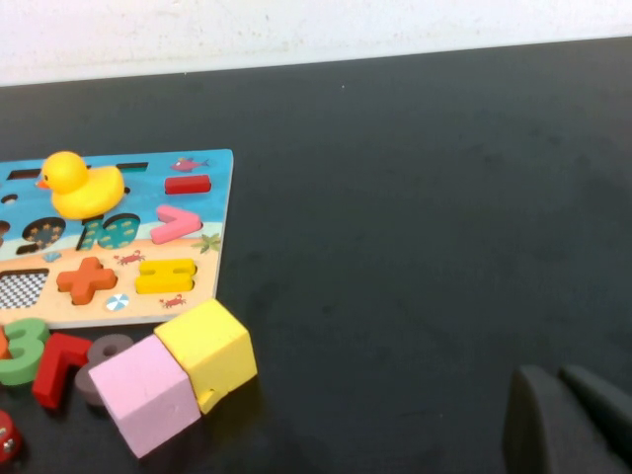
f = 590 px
Compute the depth of the spot at pixel x=576, y=335 in camera coordinates. 33.9 cm
Point to the pink cube, then give the depth in cm. x=148, y=394, 27.2 cm
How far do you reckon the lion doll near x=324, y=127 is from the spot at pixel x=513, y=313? I can't tell, because I don't see any lion doll.
